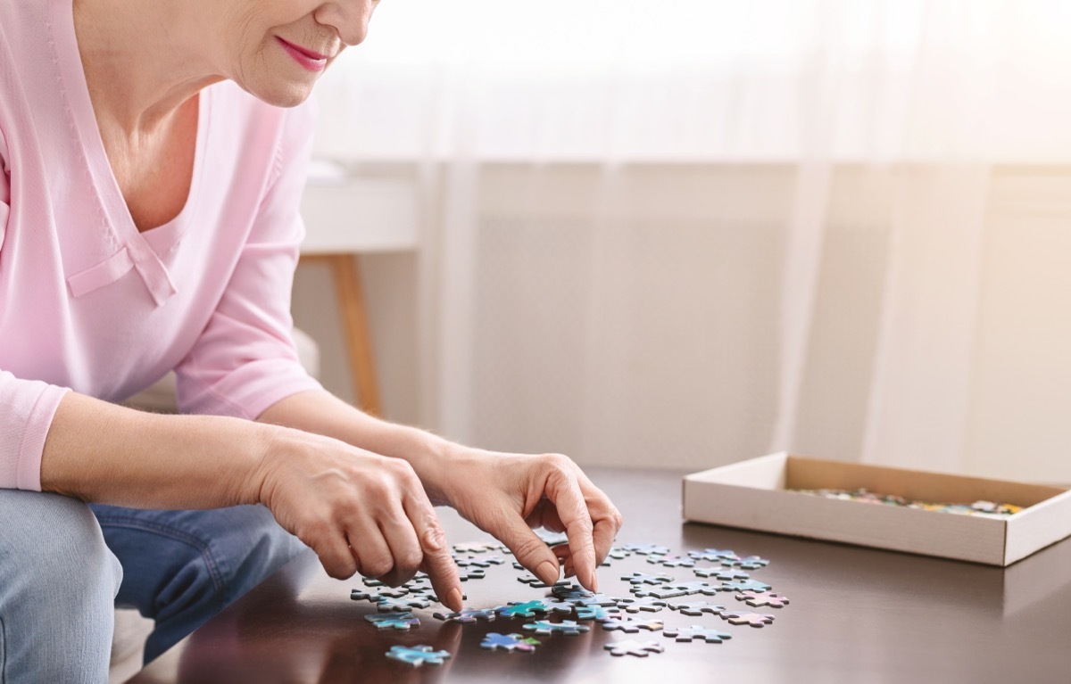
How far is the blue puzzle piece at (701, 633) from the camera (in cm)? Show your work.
Opposite edges: (662, 632), (731, 635)
Real span ≈ 5.0 cm
Apparent span = √((731 − 662)² + (635 − 632)²) = 69 px
Focal length ≈ 1190 px
Distance = focal length × real span ÷ apparent span = 1190 × 5.0 ÷ 69 = 86.2 cm
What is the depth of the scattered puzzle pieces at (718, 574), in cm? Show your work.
Opposite edges: (693, 571), (750, 576)
Real span ≈ 4.9 cm
Apparent span = √((750 − 693)² + (576 − 571)²) = 57 px
Distance = focal length × real span ÷ apparent span = 1190 × 4.9 ÷ 57 = 102.3 cm
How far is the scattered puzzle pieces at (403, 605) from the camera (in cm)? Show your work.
Opposite edges: (376, 605), (431, 603)
Real span ≈ 4.2 cm
Apparent span = √((431 − 376)² + (605 − 603)²) = 55 px
Distance = focal length × real span ÷ apparent span = 1190 × 4.2 ÷ 55 = 90.9 cm
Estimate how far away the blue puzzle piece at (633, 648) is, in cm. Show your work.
Opposite edges: (604, 647), (663, 649)
Real span ≈ 4.2 cm
Apparent span = √((663 − 604)² + (649 − 647)²) = 59 px
Distance = focal length × real span ÷ apparent span = 1190 × 4.2 ÷ 59 = 84.7 cm
